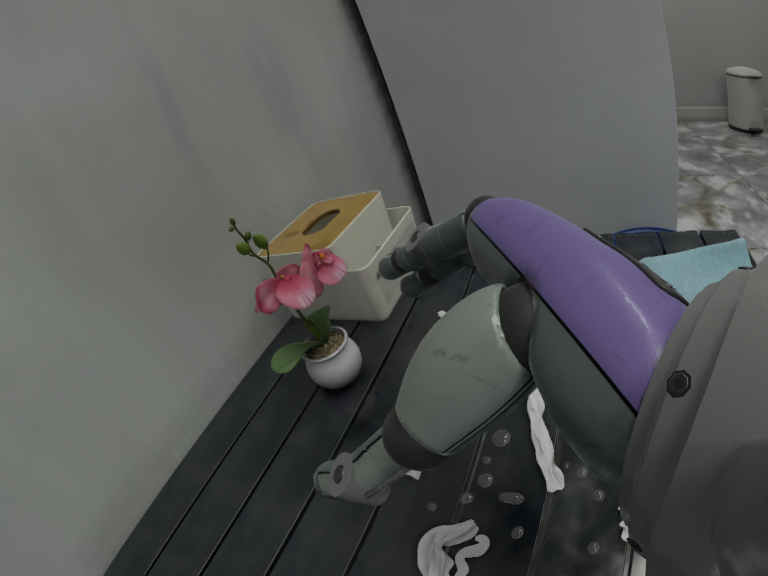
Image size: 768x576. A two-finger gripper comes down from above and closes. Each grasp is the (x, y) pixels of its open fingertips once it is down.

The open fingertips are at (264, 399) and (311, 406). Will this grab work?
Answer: No

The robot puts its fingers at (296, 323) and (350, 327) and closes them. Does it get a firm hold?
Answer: Yes

